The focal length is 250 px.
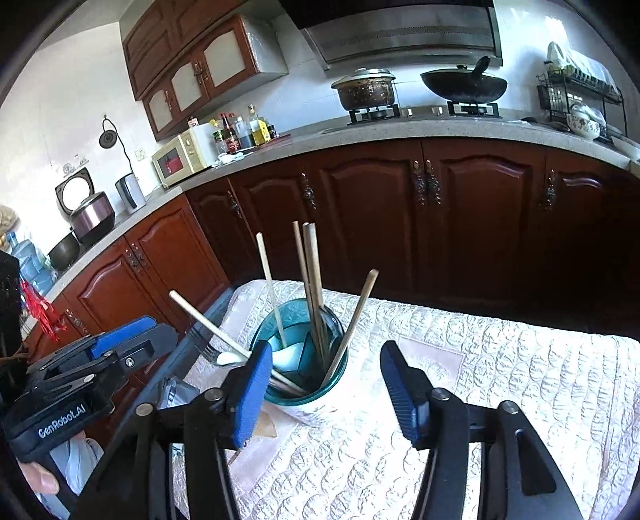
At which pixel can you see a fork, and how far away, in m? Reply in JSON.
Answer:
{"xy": [200, 342], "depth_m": 0.236}

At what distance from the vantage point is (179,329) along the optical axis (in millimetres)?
1218

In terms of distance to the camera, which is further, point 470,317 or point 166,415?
point 470,317

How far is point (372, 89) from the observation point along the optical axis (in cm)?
65.1

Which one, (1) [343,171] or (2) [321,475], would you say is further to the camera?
(1) [343,171]

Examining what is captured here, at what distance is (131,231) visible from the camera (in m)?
0.90

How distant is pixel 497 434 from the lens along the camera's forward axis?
55 mm

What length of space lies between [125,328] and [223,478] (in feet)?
0.50

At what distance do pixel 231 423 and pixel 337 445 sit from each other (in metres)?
0.26

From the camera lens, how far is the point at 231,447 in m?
0.06

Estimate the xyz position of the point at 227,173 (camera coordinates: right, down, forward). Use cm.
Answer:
(-41.0, -48.1, 93.0)

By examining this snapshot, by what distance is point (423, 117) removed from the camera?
577 mm

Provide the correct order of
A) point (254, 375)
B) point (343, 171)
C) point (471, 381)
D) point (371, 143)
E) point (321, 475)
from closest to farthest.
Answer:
point (254, 375) < point (321, 475) < point (471, 381) < point (371, 143) < point (343, 171)

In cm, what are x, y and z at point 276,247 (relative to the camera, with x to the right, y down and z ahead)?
(-21.5, -17.5, 112.8)

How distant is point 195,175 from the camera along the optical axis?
4.126 ft

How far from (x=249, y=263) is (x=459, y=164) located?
3.608 ft

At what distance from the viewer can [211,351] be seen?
0.24m

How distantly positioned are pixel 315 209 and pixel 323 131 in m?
0.30
